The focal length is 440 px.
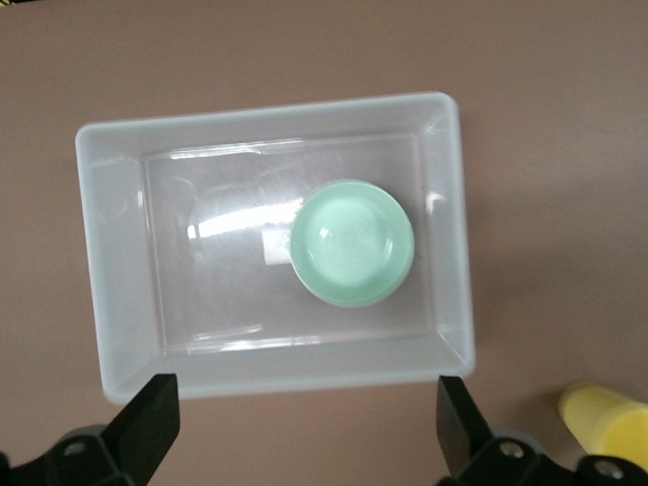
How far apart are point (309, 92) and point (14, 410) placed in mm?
472

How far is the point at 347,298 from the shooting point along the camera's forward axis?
432mm

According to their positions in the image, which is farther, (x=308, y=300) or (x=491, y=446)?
(x=308, y=300)

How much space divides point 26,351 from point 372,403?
14.97 inches

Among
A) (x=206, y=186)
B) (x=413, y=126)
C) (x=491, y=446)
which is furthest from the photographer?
(x=206, y=186)

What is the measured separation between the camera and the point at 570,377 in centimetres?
46.9

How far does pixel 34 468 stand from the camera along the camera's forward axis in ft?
0.350

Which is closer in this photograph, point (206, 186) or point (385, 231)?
point (385, 231)

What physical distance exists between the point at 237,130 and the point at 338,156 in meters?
0.109

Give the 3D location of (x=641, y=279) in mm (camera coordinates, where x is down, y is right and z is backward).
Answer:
(40, 340, -459)

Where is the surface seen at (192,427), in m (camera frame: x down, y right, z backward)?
(0.202, -0.143, -0.486)

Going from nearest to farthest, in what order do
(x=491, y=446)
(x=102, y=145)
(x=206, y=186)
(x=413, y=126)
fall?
(x=491, y=446) → (x=102, y=145) → (x=413, y=126) → (x=206, y=186)

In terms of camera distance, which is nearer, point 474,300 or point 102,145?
point 102,145

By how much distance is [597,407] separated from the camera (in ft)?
1.371

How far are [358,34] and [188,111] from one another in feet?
0.644

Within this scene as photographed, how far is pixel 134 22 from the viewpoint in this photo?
46.1 cm

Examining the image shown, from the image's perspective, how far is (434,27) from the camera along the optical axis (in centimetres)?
45.1

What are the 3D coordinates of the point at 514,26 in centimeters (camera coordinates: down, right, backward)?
(-22.6, 19.9, -44.8)

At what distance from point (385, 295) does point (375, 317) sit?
0.055m

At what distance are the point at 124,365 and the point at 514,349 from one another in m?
0.394

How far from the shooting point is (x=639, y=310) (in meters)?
0.461

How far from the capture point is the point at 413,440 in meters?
0.479

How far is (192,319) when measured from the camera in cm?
48.0
